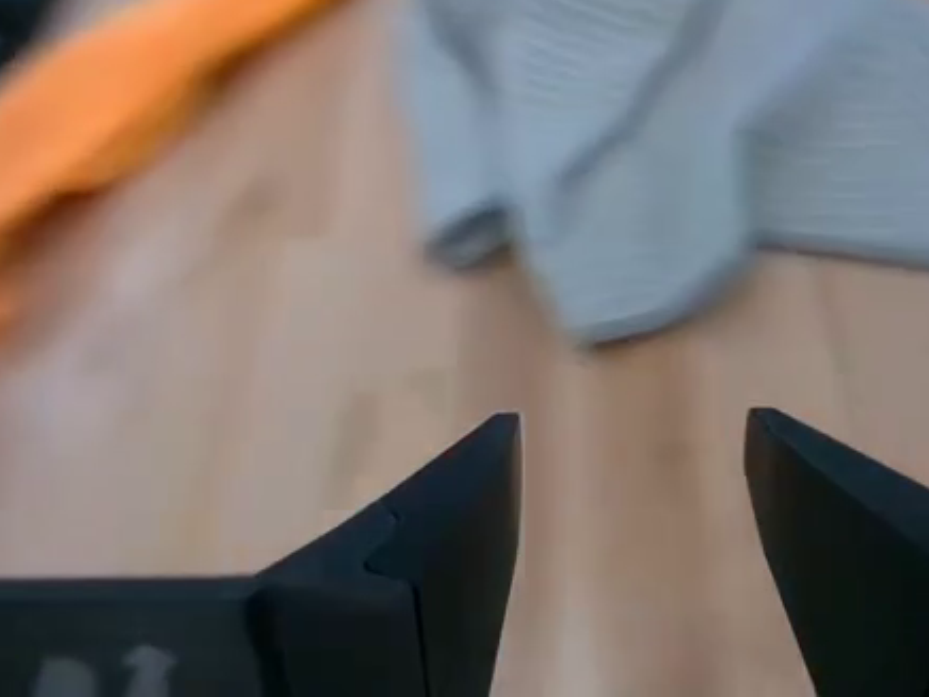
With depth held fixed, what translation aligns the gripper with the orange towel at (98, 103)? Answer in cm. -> left: 24.9, up: 4.2
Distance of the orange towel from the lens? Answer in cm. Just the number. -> 34.7
